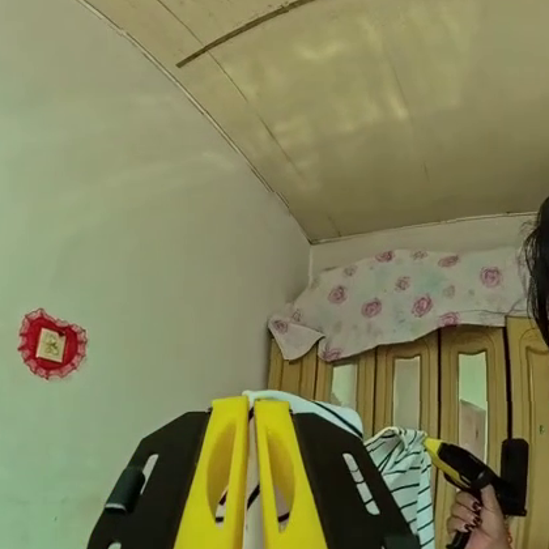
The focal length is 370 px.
Need depth of the spot at (32, 533) from the camera. (in meters)
Answer:
Approximately 0.84 m
What's the depth of the spot at (133, 251) in this frame, in meters?
Answer:
Approximately 1.58 m
Say the depth of the spot at (484, 200). (in meters)
Answer:
Approximately 2.49 m
